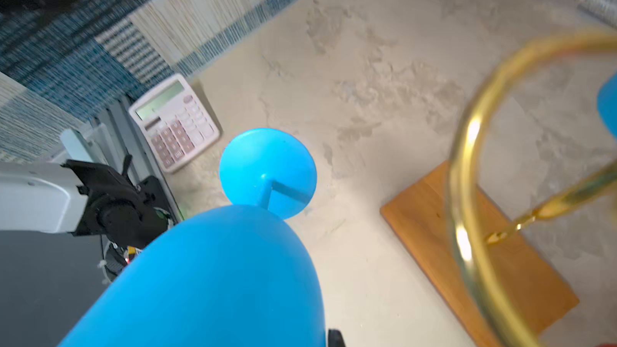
the calculator depth value - 480 millimeters
width of the calculator - 119 millimeters
